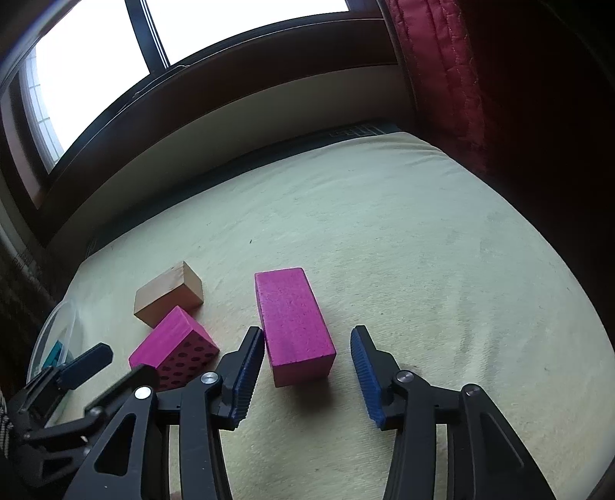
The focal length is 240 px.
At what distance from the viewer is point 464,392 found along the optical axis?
2.37 inches

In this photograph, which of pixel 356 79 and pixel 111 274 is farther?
pixel 356 79

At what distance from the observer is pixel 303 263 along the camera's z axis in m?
0.190

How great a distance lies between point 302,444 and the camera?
0.334 ft

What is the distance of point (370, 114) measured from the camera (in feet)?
1.286

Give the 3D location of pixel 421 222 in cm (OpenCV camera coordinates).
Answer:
(9.4, -4.5, 18.9)

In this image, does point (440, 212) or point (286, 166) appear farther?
point (286, 166)

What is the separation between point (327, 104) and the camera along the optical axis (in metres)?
0.375

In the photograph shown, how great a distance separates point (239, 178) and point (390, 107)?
1.084 ft

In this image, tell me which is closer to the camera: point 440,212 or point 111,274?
point 440,212

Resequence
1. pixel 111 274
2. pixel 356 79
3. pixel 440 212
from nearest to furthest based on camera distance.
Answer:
pixel 440 212, pixel 111 274, pixel 356 79

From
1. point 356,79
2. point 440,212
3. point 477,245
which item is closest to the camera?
point 477,245

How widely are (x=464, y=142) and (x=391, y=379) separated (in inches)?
13.92

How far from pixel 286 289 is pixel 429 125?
0.391 meters

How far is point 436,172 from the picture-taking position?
0.755 ft

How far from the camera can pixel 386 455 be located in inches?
3.47

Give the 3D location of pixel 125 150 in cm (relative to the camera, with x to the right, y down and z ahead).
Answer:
(-39.6, -26.1, 33.5)

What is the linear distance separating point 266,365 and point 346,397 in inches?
2.12

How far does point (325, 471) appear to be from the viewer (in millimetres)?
89

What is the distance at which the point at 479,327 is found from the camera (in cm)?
11.6

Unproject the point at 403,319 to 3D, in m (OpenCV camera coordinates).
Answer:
(0.055, 0.028, 0.137)

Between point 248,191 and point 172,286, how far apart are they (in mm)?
177

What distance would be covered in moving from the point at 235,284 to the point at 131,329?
0.434ft
